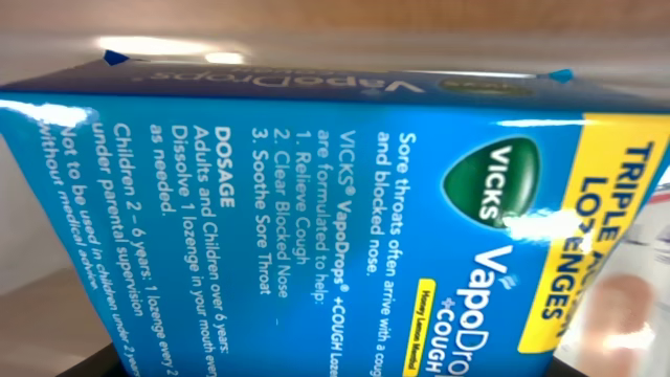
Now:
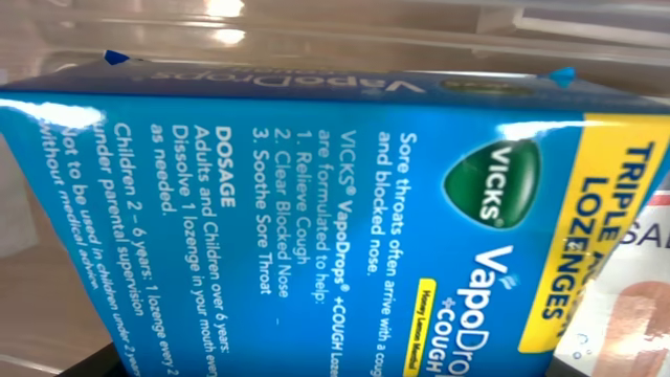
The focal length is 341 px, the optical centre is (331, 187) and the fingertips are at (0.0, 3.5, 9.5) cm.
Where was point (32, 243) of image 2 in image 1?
[53, 271]
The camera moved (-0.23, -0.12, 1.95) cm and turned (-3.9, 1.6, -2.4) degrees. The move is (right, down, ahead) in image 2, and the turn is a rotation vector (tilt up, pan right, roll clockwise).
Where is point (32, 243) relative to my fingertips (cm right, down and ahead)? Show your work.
In image 1: (53, 271)
Lens distortion: small
With the camera's turn undone = (53, 271) rotated by (3.9, -1.6, 2.4) degrees = (38, 236)
Shift in y = 236 - 243 = -7 px, too small to triangulate
Estimated depth ≈ 19.8 cm
Right of the camera ≈ -17.6 cm
Down from the camera ≈ 3.3 cm
From the fingertips = (right, down, depth) - fingertips = (-17.6, 3.3, 19.8) - (0.0, 3.5, 9.5) = (-17.6, -0.2, 10.3) cm
If I closed now, would that point be between the fingertips? no
